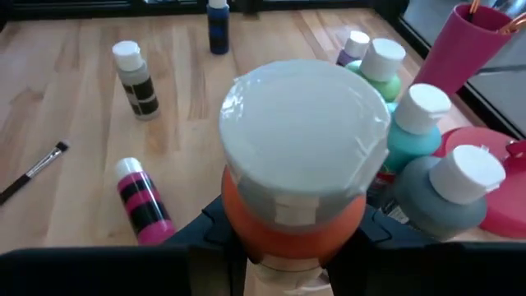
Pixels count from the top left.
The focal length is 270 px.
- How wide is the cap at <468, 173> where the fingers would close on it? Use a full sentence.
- The width across the cap at <468, 173> works out to 3.4 cm.
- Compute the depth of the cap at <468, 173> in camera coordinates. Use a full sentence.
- The cap at <468, 173> sits 13.9 cm from the camera.
